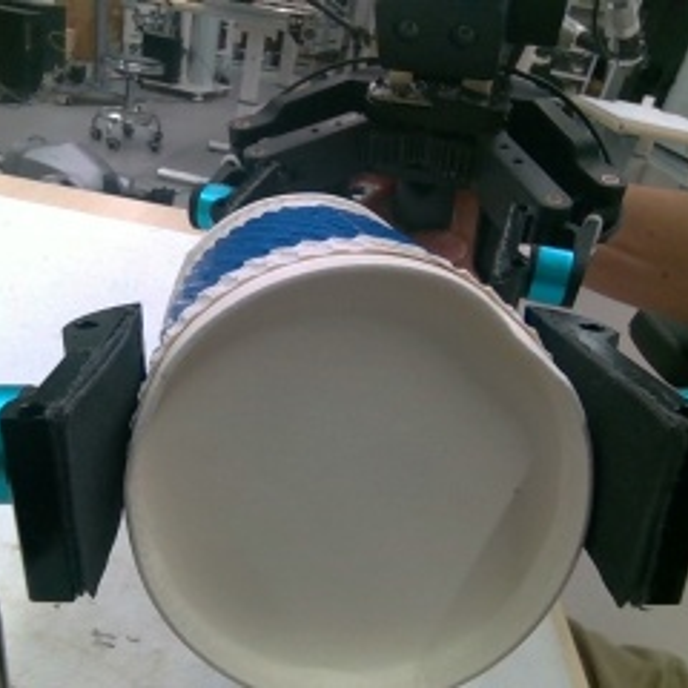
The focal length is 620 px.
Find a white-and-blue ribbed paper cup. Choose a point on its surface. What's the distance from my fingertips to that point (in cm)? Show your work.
Where the fingertips would meet: at (328, 384), depth ≈ 11.4 cm
White-and-blue ribbed paper cup: at (354, 460), depth ≈ 8.1 cm
Forward = object depth - fingertip depth = 8.1 - 11.4 = -3.3 cm
Right of the fingertips ≈ 0.1 cm
Down from the fingertips ≈ 0.8 cm
Distance = √(forward² + right² + down²) = √((-3.3)² + 0.1² + 0.8²) = 3.4 cm
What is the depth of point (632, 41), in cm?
236.0
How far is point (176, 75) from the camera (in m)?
4.852
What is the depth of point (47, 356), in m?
0.341
